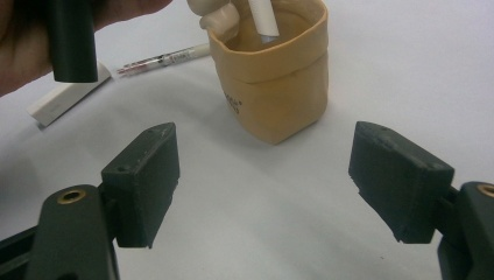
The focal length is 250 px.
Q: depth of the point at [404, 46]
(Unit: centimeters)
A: about 21.8 cm
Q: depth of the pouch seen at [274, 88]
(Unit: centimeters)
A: about 14.2 cm
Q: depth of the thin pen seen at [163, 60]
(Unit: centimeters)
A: about 28.1 cm
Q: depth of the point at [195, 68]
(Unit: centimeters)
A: about 27.1 cm
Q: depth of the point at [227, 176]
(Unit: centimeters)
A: about 17.6 cm
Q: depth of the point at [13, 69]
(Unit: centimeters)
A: about 15.4 cm
